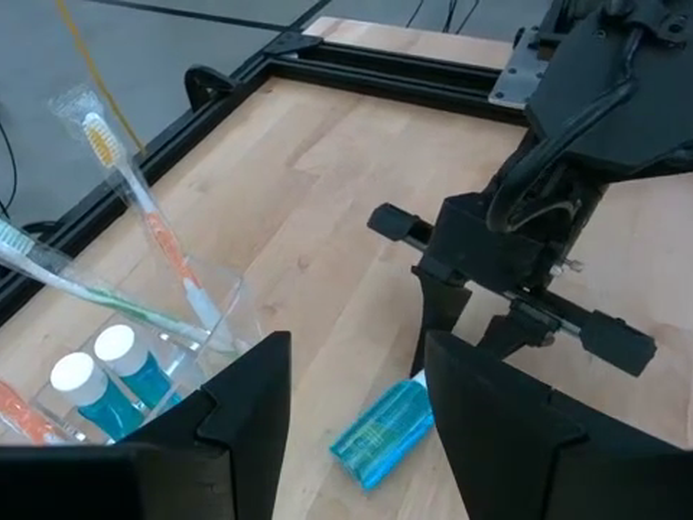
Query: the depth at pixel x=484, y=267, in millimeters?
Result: 256 mm.
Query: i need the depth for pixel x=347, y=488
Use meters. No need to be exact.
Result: 0.28 m.
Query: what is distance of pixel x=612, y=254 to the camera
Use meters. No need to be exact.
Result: 0.39 m.
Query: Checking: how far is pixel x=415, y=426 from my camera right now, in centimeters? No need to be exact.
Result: 29 cm.
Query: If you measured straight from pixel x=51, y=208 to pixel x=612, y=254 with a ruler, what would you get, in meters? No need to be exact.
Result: 1.89 m.
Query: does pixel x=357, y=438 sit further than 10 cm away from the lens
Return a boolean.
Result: True
